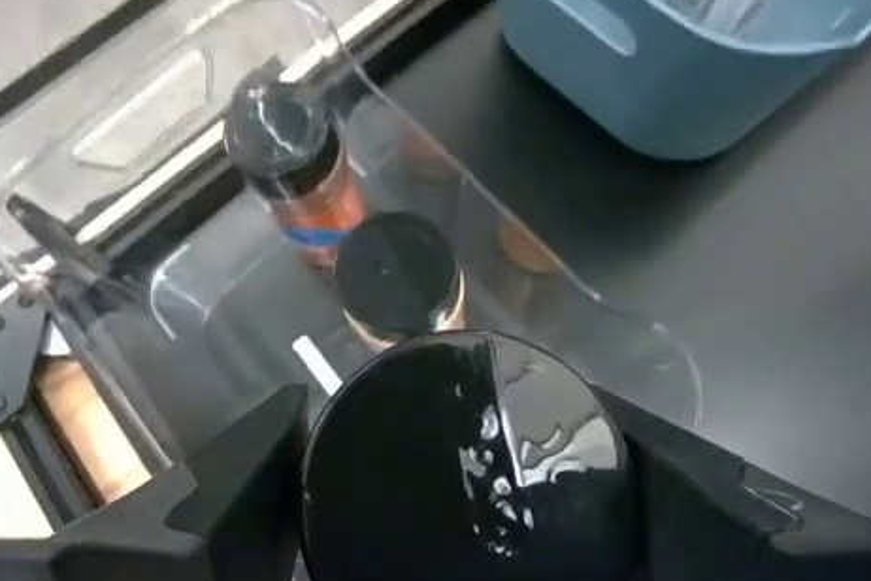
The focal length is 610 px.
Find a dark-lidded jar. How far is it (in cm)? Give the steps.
Location: (283, 146)
Edge pixels: (258, 193), (339, 134)
Size in pixels = sqrt((339 - 258)**2 + (193 - 134)**2) = 100 px
Actual size ~ 4.1 cm
Depth = focal length * actual size / size in pixels = 610 * 4.1 / 100 = 25.0 cm
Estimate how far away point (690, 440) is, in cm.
8.2
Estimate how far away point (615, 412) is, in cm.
9.2
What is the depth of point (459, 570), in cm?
7.4
